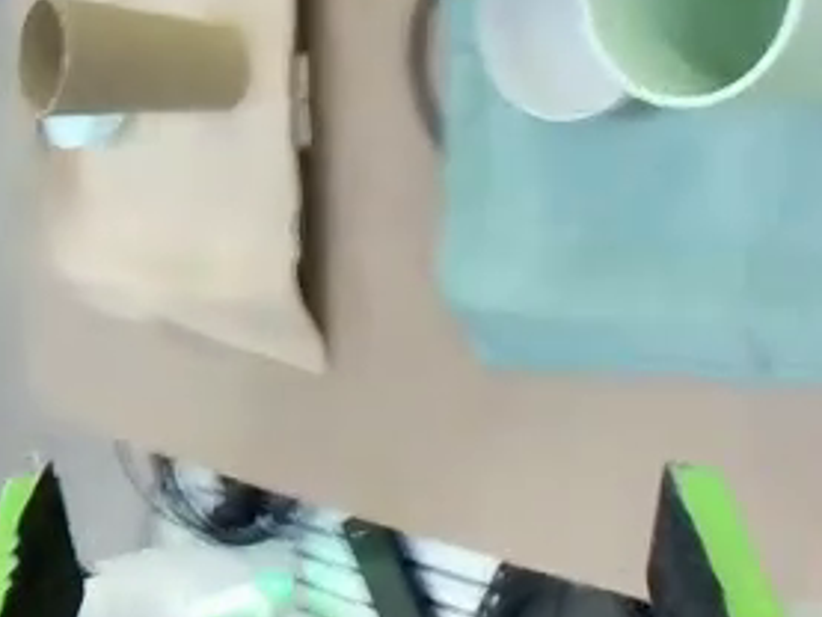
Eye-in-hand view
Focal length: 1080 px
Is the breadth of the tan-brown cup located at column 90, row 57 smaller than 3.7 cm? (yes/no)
No.
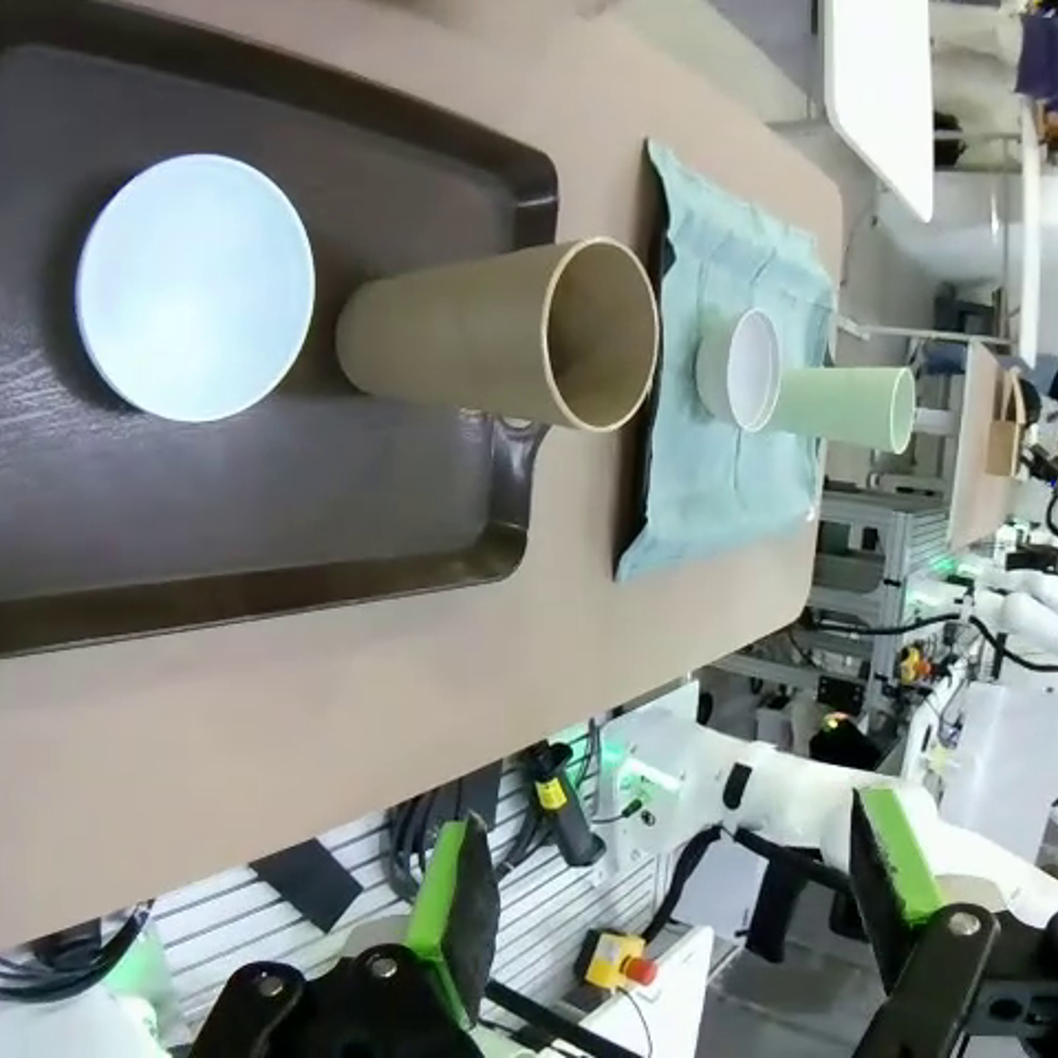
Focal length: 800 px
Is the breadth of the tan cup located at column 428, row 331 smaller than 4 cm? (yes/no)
No.
